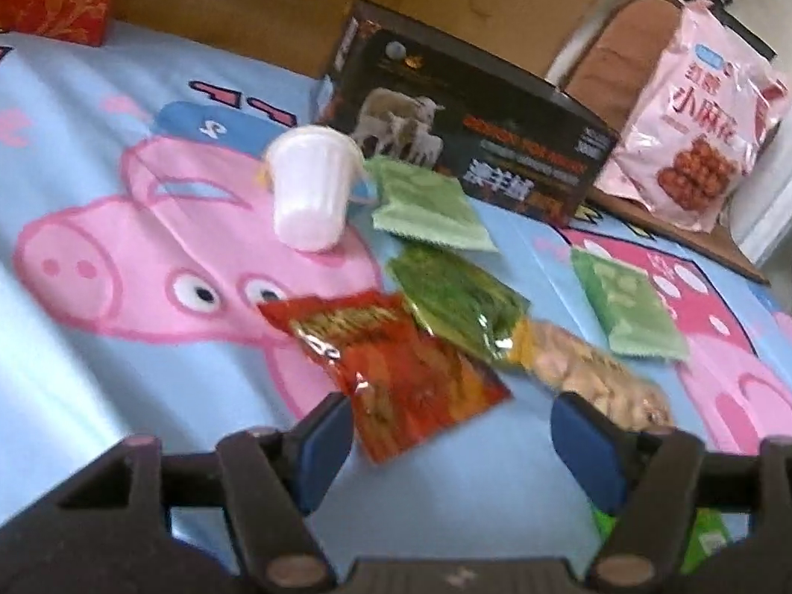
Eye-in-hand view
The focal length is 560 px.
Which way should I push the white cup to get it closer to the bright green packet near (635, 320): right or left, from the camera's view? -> right
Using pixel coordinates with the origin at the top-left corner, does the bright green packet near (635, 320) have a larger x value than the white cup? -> yes
